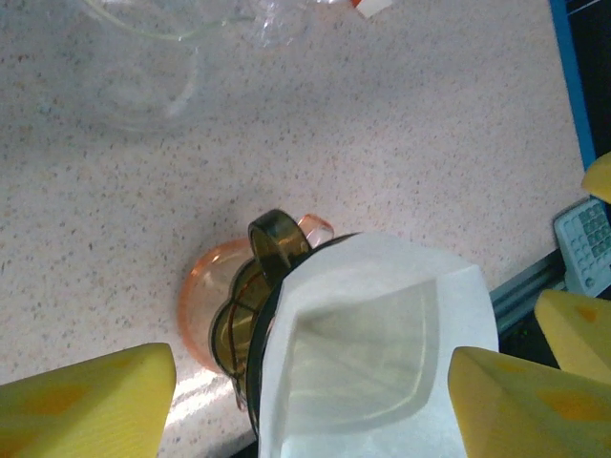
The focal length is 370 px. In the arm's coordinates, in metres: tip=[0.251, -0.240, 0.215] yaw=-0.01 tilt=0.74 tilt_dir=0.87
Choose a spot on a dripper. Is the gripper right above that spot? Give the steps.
Dripper: pixel (237, 328)
Spot straight below the gripper: (249, 333)
Error right in the picture: about 0.020 m, after correcting for the viewing angle (in raw pixels, the point is left of the landing spot)
Error up in the picture: about -0.012 m
Picture right, in the arm's axes = (cos(yaw), sin(yaw)) = (cos(-0.01), sin(-0.01)) = (1.000, -0.010)
Picture up, in the arm's axes = (-sin(yaw), cos(yaw)) = (0.010, 1.000)
Move = error right * picture right + error up * picture up = 0.020 * (1.000, -0.010) + (-0.012) * (0.010, 1.000) = (0.020, -0.012) m
New position = tip + move = (0.251, -0.240) + (0.020, -0.012) = (0.271, -0.252) m
Length of the move = sqrt(0.020^2 + (-0.012)^2) = 0.023 m
Lined up (within 0.02 m)? 0.023 >= 0.02, so no
